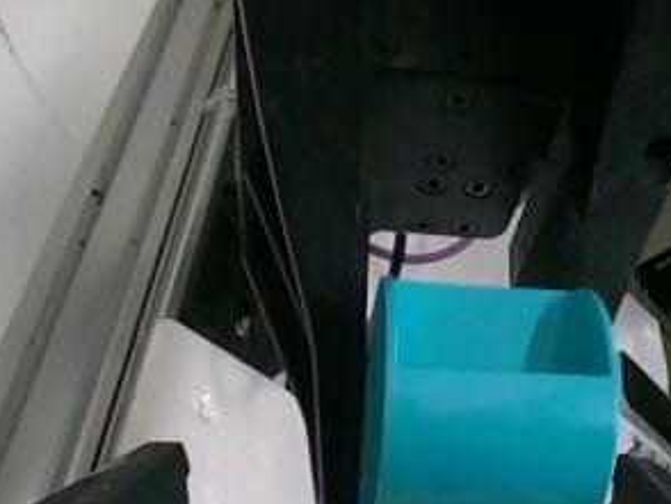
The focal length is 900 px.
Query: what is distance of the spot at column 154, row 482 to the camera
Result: 0.132m.
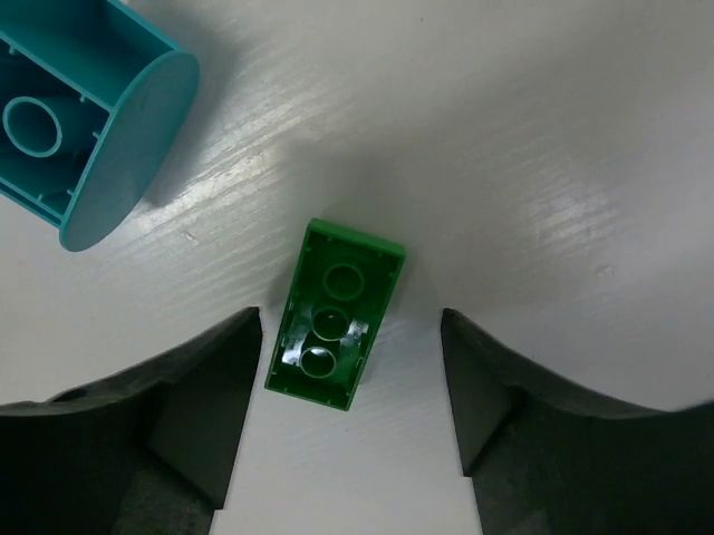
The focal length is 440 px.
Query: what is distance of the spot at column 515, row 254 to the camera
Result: 0.145m.
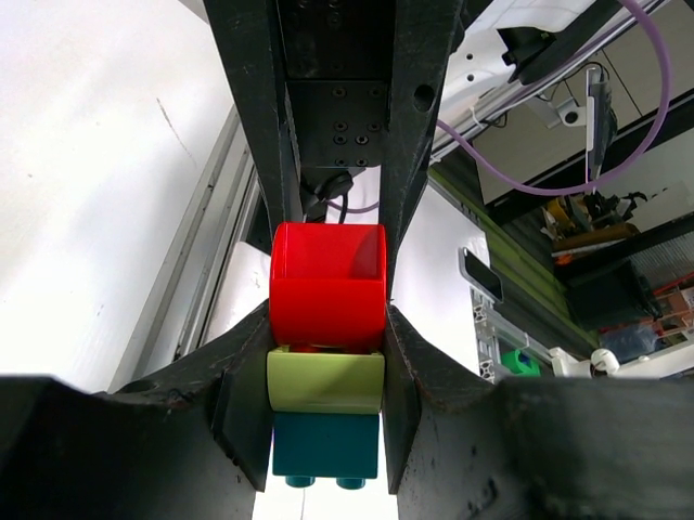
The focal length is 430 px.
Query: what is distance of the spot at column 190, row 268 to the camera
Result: 0.469m.
